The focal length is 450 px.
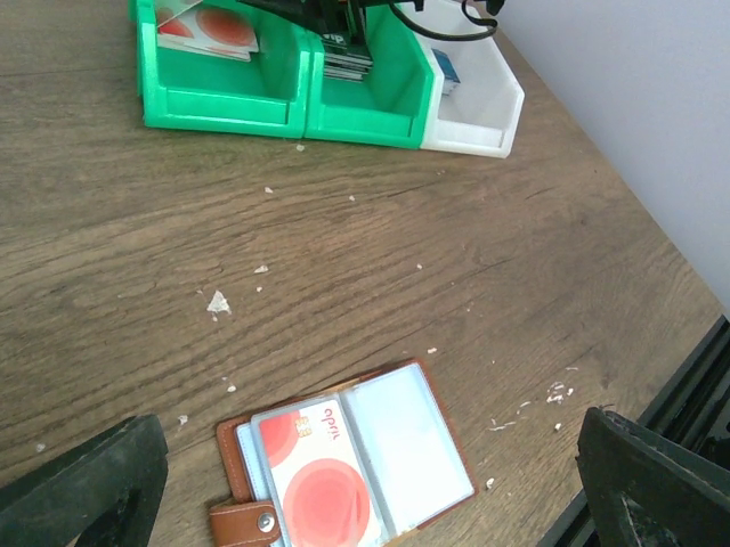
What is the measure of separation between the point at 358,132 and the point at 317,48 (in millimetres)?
77

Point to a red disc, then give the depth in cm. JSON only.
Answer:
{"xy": [314, 484], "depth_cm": 26.3}

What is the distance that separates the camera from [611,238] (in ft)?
1.84

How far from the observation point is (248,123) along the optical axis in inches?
13.77

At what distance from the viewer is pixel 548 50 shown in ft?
2.39

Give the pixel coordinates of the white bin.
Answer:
(479, 120)

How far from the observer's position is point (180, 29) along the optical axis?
39.0 centimetres

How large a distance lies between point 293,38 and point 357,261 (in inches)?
7.31

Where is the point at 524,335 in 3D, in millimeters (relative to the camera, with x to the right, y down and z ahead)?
(143, 54, 413)

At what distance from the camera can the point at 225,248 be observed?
1.066 ft

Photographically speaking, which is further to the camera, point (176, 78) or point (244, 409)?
point (176, 78)

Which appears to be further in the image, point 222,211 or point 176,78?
point 176,78

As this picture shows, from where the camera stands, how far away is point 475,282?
0.42 meters

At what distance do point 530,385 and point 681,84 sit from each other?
1.669 ft

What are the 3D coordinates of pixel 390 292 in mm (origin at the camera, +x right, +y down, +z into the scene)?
(17, 12, 370)

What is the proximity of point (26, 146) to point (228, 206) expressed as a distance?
0.14 metres

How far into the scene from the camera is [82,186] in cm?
30.1

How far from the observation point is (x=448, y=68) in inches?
21.17

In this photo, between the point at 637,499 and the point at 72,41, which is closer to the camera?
the point at 637,499
